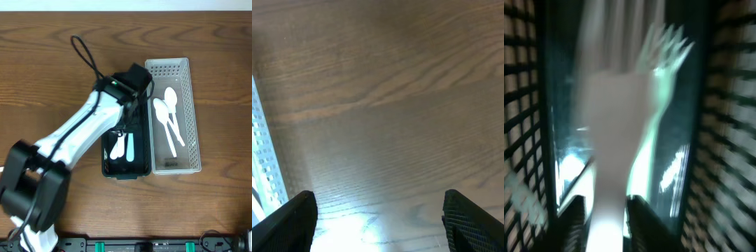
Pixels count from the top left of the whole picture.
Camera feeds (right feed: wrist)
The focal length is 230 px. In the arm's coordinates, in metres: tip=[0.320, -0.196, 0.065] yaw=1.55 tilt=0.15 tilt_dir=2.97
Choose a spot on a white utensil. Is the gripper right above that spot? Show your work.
White utensil: at (612, 111)
Going straight down, the gripper lands at: (600, 151)
Offset right in the image: about 0.007 m
Offset up in the image: about 0.027 m
Image right, in the arm's axes = (cos(yaw), sin(yaw)) = (cos(1.55), sin(1.55)) = (0.021, 1.000)
Image up, in the arm's axes = (-sin(yaw), cos(yaw)) = (-1.000, 0.021)
Move = offset right * image right + offset up * image up = 0.007 * (0.021, 1.000) + 0.027 * (-1.000, 0.021) = (-0.027, 0.008) m
Goal = tip + move = (0.320, -0.196) + (-0.027, 0.008) = (0.293, -0.188) m
Distance to move = sqrt((-0.027)^2 + 0.008^2) = 0.028 m
Lined up (within 0.02 m)? 0.028 >= 0.02, so no
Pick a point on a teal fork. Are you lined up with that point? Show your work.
Teal fork: at (662, 83)
Going straight down, the gripper lands at: (600, 151)
Offset right in the image: about 0.038 m
Offset up in the image: about 0.044 m
Image right, in the arm's axes = (cos(yaw), sin(yaw)) = (cos(1.55), sin(1.55)) = (0.021, 1.000)
Image up, in the arm's axes = (-sin(yaw), cos(yaw)) = (-1.000, 0.021)
Move = offset right * image right + offset up * image up = 0.038 * (0.021, 1.000) + 0.044 * (-1.000, 0.021) = (-0.043, 0.039) m
Goal = tip + move = (0.320, -0.196) + (-0.043, 0.039) = (0.277, -0.157) m
Distance to move = sqrt((-0.043)^2 + 0.039^2) = 0.058 m
Lined up (within 0.02 m)? 0.058 >= 0.02, so no
